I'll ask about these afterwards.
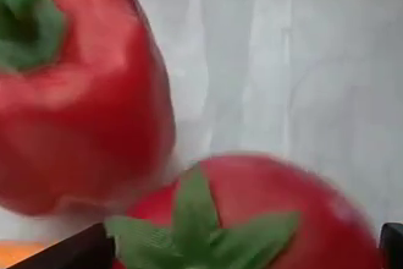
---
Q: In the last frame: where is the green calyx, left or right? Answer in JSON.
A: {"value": "left"}
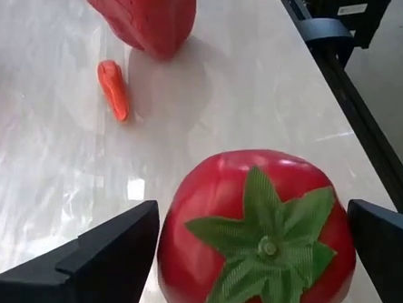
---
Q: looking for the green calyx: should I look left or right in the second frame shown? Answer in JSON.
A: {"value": "right"}
